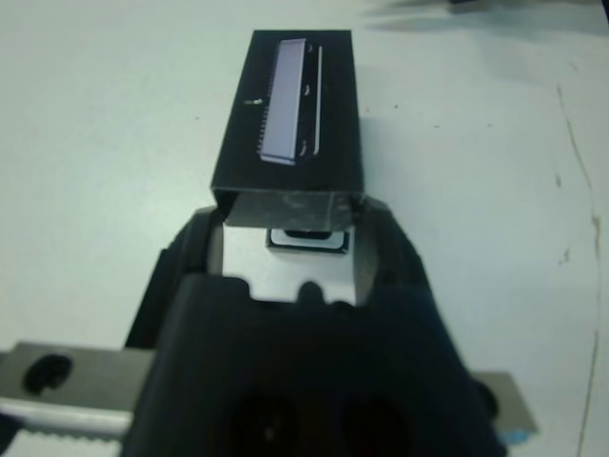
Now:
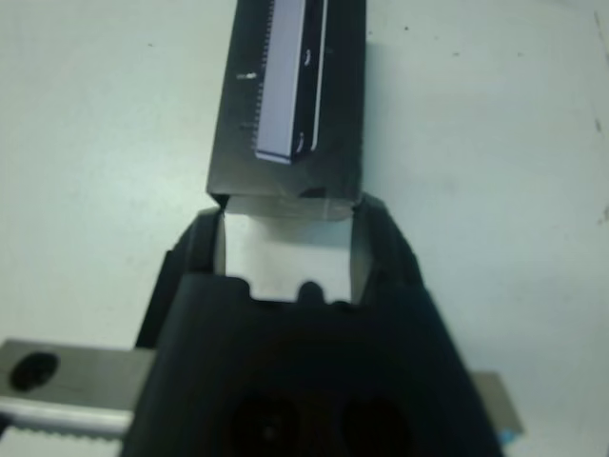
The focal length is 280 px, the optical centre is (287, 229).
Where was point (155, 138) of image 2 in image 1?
[199, 193]
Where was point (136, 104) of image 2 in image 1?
[185, 167]
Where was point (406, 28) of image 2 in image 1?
[396, 106]
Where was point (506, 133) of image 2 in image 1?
[477, 191]
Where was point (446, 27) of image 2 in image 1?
[427, 107]
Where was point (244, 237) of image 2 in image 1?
[267, 272]
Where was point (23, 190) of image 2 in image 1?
[93, 232]
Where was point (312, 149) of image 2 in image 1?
moved
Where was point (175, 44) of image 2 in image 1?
[216, 121]
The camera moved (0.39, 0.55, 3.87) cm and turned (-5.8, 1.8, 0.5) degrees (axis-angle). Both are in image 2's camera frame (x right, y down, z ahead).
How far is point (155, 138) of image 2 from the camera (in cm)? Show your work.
In image 1: (199, 193)
Lens distortion: small
Without the rotation = (199, 193) rotated by (5.8, -1.8, -0.5) degrees = (187, 164)
Shift in x = 187 - 155 = 32 px
Pixels from centre = 187 - 287 = -100 px
Depth = (focal length * move right - pixels from centre * move ahead) / shift = (280 * 0.39 - (-100) * 3.87) / 32 = (109.2 - (-387)) / 32 = 496.2 / 32 = 15.5 cm
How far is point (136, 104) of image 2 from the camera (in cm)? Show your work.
In image 1: (185, 167)
Lens distortion: small
Without the rotation = (185, 167) rotated by (5.8, -1.8, -0.5) degrees = (171, 136)
Shift in x = 171 - 136 = 35 px
Pixels from centre = 171 - 287 = -116 px
Depth = (focal length * move right - pixels from centre * move ahead) / shift = (280 * 0.39 - (-116) * 3.87) / 35 = (109.2 - (-448.92)) / 35 = 558.12 / 35 = 15.9 cm
